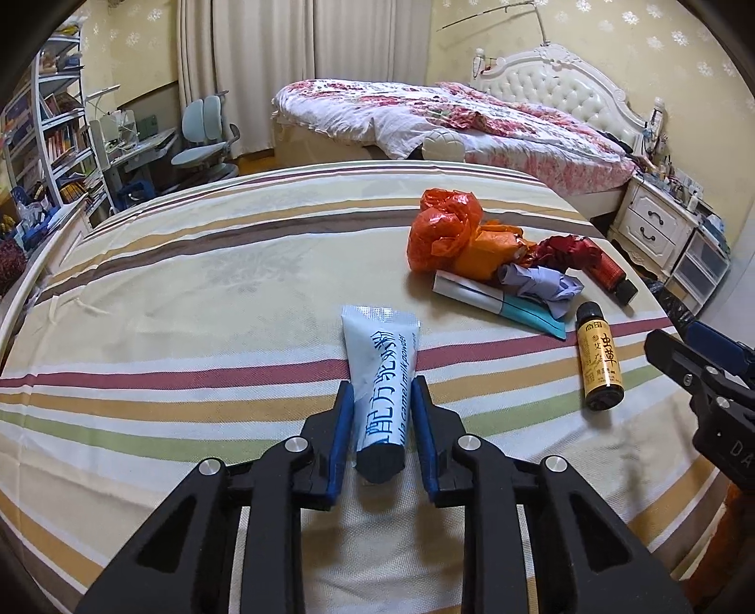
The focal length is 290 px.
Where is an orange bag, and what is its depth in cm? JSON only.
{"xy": [447, 220], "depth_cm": 16.2}
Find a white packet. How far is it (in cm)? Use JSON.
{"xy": [381, 337], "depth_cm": 13.1}
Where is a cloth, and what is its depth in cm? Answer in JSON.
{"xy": [551, 286], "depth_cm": 16.2}
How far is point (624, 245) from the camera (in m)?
1.338
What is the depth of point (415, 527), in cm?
9.1
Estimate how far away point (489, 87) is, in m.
1.965
